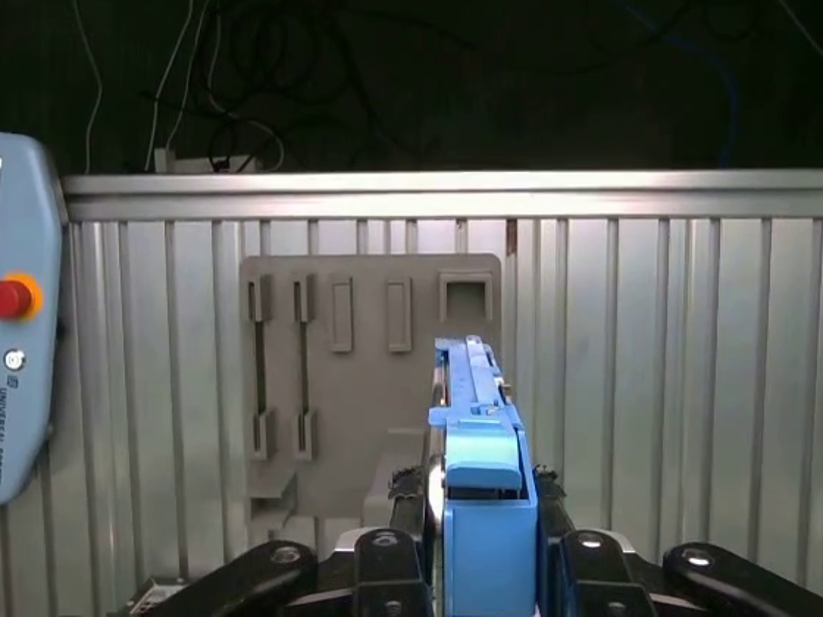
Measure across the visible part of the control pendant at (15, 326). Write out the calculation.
Physical span: about 28.5 cm
Edge pixels: (15, 135), (15, 495)
Span in pixels = 495 - 135 = 360 px
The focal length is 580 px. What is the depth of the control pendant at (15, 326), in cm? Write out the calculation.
Distance = focal length * physical span / span in pixels = 580 * 28.5 / 360 = 45.9 cm
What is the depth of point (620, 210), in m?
0.46
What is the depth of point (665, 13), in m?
1.23
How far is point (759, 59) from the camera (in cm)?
123.2
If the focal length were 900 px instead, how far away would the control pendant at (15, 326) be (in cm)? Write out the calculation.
Distance = focal length * physical span / span in pixels = 900 * 28.5 / 360 = 71.2 cm
